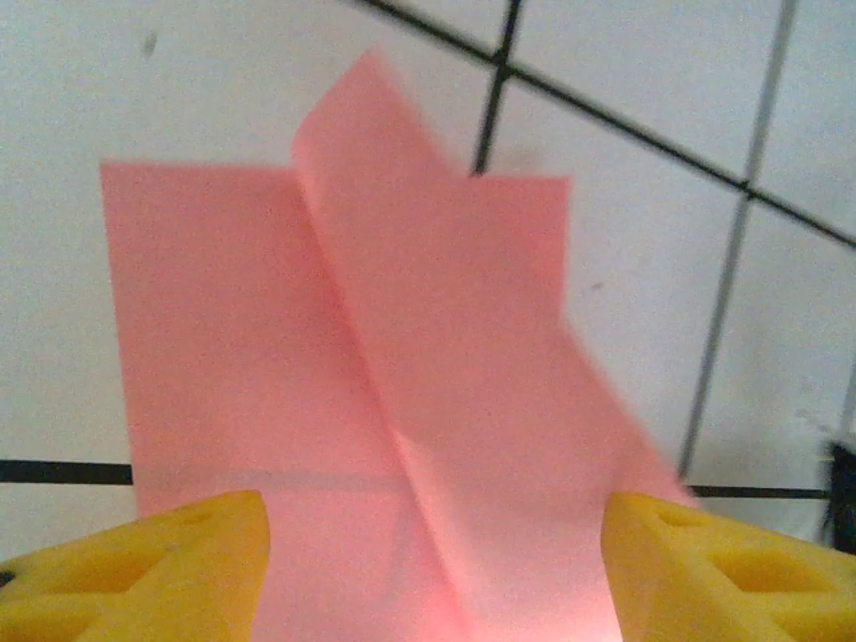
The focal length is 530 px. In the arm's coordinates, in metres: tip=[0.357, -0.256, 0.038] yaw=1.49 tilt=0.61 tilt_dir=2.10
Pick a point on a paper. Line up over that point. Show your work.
Paper: pixel (345, 347)
Spot straight below the gripper: (368, 461)
Offset right in the picture ~ -0.005 m
Offset up in the picture ~ 0.027 m
Picture right, in the arm's axes = (cos(yaw), sin(yaw)) = (cos(1.49), sin(1.49)) = (0.081, 0.997)
Picture up, in the arm's axes = (-sin(yaw), cos(yaw)) = (-0.997, 0.081)
Move = offset right * picture right + offset up * picture up = -0.005 * (0.081, 0.997) + 0.027 * (-0.997, 0.081) = (-0.027, -0.003) m
New position = tip + move = (0.357, -0.256) + (-0.027, -0.003) = (0.330, -0.259) m
Distance to move = sqrt((-0.027)**2 + (-0.003)**2) = 0.027 m
Lined up already (within 0.02 m)? 0.027 >= 0.02, so no
